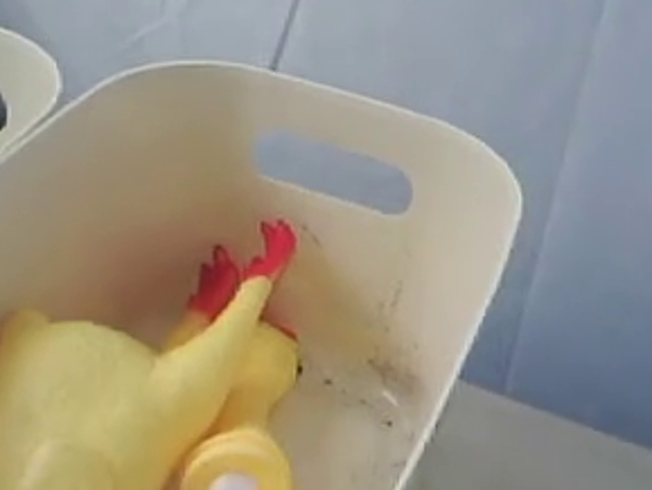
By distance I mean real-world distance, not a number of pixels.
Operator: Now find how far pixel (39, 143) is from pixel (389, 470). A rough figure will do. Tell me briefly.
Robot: Estimated: 21 centimeters.
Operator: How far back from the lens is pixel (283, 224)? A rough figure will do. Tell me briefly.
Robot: 51 centimeters.
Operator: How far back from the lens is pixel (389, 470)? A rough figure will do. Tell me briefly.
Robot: Maybe 49 centimeters.
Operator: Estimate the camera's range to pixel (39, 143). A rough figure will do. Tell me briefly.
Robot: The camera is 42 centimeters from pixel (39, 143).
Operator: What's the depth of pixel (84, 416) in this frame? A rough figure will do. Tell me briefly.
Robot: About 37 centimeters.
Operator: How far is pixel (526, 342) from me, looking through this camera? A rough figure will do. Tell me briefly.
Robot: Pixel (526, 342) sits about 67 centimeters away.
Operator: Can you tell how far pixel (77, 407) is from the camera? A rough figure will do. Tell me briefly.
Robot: Depth: 37 centimeters.
